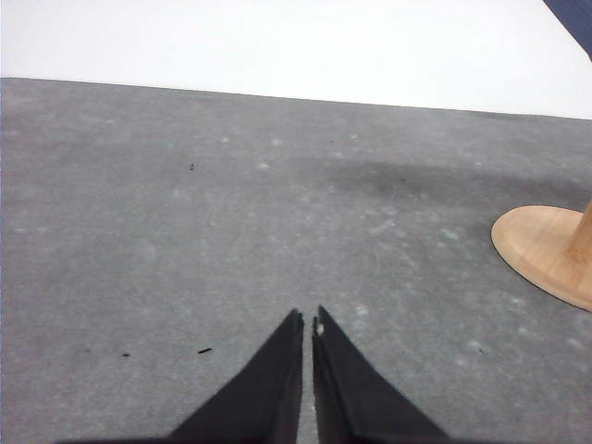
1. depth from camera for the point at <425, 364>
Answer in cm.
26.4 centimetres
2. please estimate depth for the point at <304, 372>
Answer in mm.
250 millimetres
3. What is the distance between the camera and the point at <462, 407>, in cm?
24.1 centimetres
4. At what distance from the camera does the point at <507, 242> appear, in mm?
376 millimetres
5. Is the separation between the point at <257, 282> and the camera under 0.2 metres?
no
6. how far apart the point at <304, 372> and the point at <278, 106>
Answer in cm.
49.5 centimetres
